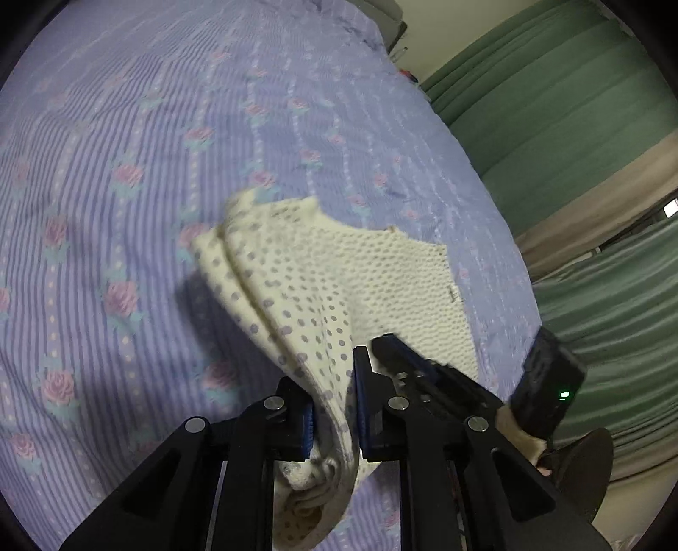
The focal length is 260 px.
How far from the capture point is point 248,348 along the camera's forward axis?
142 millimetres

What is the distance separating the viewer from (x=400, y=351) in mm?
186

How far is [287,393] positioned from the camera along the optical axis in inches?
3.44

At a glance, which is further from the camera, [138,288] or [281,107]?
[281,107]

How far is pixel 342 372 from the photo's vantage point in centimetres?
10.6

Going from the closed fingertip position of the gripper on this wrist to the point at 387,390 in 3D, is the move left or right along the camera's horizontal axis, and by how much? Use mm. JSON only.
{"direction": "right", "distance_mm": 19}

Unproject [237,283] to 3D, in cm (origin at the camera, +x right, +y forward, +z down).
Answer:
(-3.6, 9.2, -0.1)

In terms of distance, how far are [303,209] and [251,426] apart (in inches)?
6.25

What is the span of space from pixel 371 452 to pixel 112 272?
149 millimetres

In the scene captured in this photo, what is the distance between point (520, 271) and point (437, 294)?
0.514 metres

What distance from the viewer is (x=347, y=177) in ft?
0.815

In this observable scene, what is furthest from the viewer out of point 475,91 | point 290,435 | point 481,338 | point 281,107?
point 475,91

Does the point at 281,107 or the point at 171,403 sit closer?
the point at 171,403

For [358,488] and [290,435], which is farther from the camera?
[358,488]

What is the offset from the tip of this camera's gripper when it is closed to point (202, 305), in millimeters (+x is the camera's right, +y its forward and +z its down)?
(-75, 3, -25)

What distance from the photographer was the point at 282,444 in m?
0.064

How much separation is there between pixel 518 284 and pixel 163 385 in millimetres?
709

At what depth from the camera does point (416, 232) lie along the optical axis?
0.300 metres

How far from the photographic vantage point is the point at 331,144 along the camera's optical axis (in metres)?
0.251

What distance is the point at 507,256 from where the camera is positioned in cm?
54.7

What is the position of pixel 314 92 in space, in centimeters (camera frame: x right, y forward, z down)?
(-2.9, 27.2, -25.7)

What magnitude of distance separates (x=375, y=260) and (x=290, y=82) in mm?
253

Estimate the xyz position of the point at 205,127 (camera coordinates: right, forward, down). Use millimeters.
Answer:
(-105, 161, -129)

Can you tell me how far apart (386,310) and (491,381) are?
0.818ft

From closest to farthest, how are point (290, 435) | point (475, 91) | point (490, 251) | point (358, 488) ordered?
point (290, 435), point (358, 488), point (490, 251), point (475, 91)

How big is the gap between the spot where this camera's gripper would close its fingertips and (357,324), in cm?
6.2

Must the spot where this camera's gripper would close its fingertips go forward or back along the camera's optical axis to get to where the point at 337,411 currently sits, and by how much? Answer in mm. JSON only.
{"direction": "back", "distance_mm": 44}
